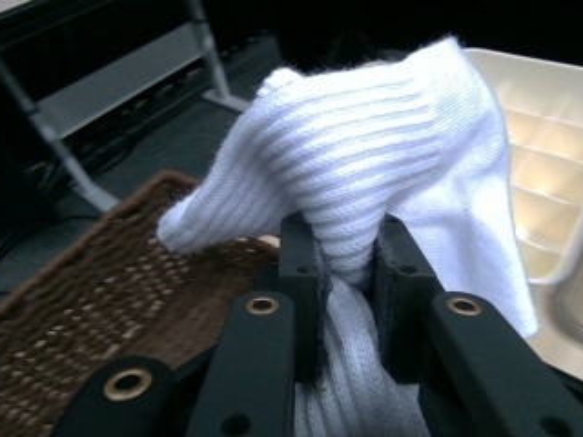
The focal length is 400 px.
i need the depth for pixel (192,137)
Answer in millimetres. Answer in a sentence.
It's roughly 1829 mm from the lens.
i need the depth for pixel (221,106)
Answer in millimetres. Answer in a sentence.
It's roughly 1971 mm from the lens.
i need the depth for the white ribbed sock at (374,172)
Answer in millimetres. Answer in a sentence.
It's roughly 86 mm from the lens.
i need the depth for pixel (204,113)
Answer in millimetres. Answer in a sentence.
It's roughly 1944 mm from the lens.
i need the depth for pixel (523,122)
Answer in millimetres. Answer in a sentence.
It's roughly 413 mm from the lens.
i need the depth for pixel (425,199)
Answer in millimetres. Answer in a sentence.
It's roughly 98 mm from the lens.
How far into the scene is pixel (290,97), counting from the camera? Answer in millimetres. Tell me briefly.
Depth: 82 mm.
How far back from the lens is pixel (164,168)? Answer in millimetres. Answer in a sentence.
I'd estimate 1706 mm.
